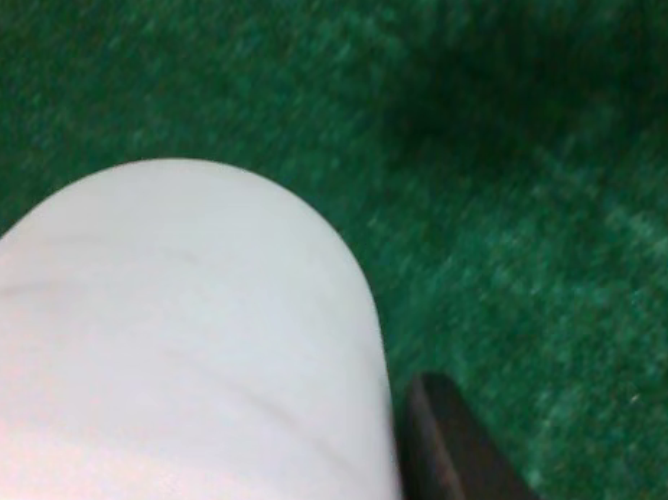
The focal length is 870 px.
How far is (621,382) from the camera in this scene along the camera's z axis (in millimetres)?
324

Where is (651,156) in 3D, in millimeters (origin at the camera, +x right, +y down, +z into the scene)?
(115, -34, 316)

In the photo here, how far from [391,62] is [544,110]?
0.189 ft

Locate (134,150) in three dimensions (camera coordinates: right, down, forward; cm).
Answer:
(-7.0, -3.5, 30.9)

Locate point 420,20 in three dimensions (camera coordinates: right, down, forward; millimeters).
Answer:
(31, -81, 308)

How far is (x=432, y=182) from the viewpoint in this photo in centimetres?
31.4

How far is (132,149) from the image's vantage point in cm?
30.9

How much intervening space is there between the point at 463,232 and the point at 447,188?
1.7 cm

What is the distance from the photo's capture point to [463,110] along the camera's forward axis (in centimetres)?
31.2

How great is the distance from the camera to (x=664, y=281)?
322mm

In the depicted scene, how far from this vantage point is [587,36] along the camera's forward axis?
310 mm

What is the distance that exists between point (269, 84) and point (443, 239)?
84 mm

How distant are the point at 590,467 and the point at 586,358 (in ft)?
0.133

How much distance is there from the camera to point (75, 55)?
12.04 inches

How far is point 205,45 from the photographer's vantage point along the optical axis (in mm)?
306

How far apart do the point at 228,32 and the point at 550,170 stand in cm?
12.5

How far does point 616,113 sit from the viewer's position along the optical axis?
31.4 centimetres
